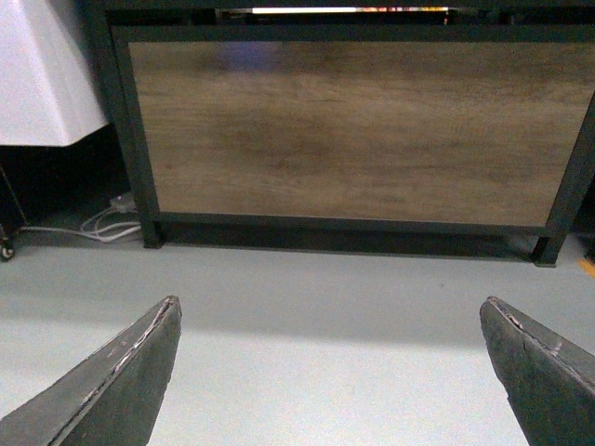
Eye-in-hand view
Input: Tell me the distance from the viewpoint to pixel (390, 59).
Output: Approximately 74.2cm.
Input: From this vantage point, how far off is pixel (150, 48)?
Output: It's about 76.4cm away.
Input: Need depth of pixel (71, 81) from the camera.
Output: It's roughly 77.3cm from the lens.
Input: How far away from the viewer does pixel (93, 416) sit?
Output: Roughly 6.5cm from the viewpoint.
